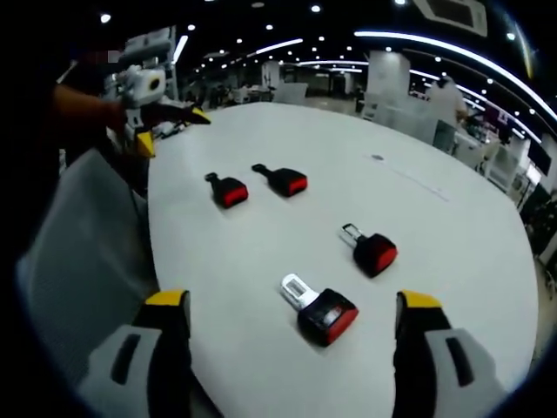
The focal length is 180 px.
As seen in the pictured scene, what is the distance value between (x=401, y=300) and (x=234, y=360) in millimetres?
161

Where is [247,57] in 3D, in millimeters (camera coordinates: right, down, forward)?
(-1295, -5274, 4501)

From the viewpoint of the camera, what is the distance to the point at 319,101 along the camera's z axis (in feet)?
16.61

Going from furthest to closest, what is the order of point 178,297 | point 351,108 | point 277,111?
point 351,108
point 277,111
point 178,297

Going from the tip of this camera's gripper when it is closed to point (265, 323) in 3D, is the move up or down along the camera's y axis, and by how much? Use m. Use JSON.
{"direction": "down", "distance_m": 0.056}

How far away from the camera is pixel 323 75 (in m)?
4.87

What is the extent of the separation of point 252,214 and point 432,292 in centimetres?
30.8

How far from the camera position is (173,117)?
10.94 inches

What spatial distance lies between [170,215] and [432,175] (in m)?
0.72

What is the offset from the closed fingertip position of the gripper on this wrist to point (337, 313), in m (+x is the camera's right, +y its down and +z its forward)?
(0.044, 0.032, 0.022)

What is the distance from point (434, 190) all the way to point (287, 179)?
0.40 m

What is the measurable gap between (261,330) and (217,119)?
3.903 ft

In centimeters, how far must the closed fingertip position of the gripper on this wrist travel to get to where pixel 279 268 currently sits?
9.9

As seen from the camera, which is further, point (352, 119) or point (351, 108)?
point (351, 108)

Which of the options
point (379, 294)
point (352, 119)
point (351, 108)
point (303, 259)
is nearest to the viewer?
point (379, 294)

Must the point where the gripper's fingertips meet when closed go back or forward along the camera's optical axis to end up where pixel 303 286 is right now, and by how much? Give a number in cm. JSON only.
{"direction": "forward", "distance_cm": 7.1}

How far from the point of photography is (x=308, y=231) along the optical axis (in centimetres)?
27.3

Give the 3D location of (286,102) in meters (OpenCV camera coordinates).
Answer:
(0.012, -1.013, 1.474)

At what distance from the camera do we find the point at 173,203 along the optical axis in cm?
33.3

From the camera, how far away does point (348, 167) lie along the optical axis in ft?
1.44

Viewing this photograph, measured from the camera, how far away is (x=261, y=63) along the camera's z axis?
4.76 m

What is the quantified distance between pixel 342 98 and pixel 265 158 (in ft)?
20.43

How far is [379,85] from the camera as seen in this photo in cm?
384.6

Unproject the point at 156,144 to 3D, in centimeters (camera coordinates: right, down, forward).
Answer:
(-66.8, -34.8, 72.7)

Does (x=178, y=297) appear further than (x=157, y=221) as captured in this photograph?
No

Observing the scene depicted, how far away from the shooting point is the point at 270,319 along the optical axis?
17.2 centimetres
